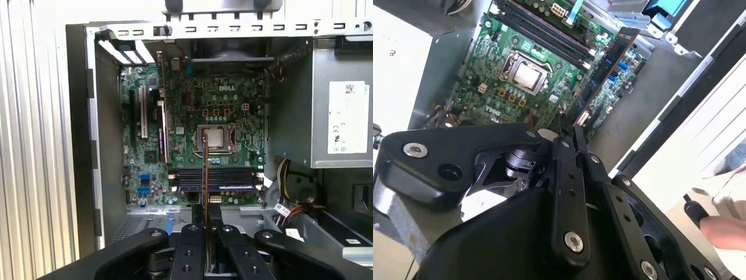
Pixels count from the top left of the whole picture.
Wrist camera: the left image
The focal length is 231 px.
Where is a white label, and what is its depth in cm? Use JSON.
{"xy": [348, 117], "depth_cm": 25.0}
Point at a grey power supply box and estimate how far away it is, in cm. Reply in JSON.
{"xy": [291, 105], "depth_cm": 30.6}
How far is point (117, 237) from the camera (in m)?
0.334
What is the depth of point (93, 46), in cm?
24.1
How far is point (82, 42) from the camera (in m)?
0.237
